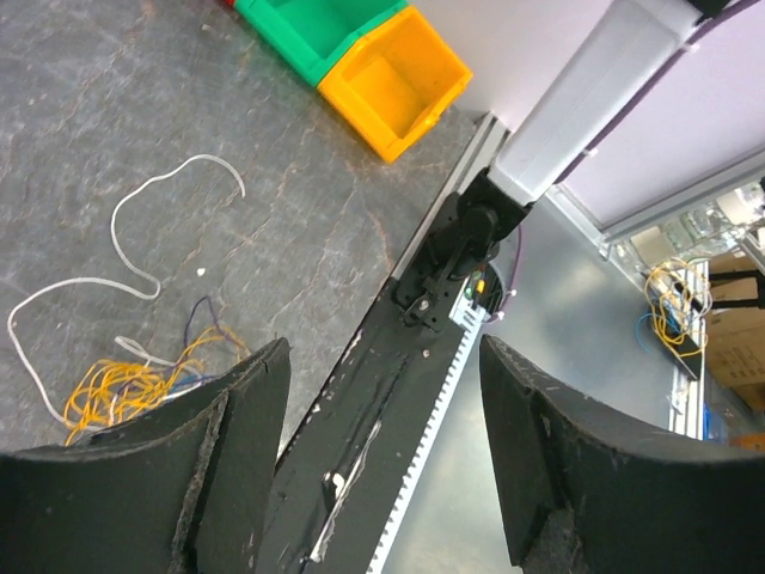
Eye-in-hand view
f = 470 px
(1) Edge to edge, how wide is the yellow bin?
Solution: 0.124 m
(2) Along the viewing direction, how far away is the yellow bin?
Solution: 0.653 m
